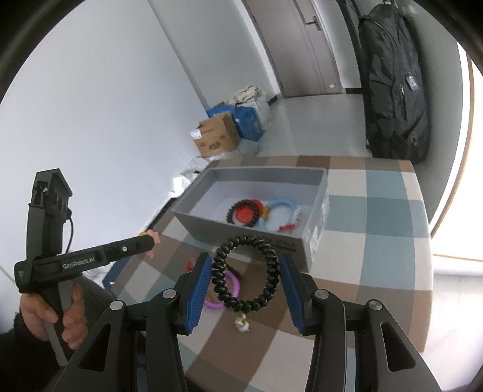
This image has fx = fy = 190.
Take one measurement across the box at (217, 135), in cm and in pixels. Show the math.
Real size ≈ 28.8 cm
Edge pixels: (195, 144), (236, 128)
Apparent size = √((236 - 195)² + (144 - 128)²) = 44 px
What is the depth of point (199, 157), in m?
1.235
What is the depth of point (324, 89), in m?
1.840
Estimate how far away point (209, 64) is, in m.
1.219
